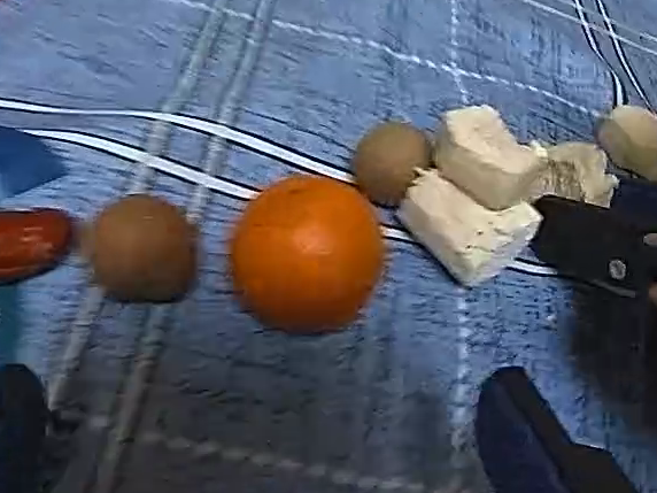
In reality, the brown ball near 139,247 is 2 cm wide.
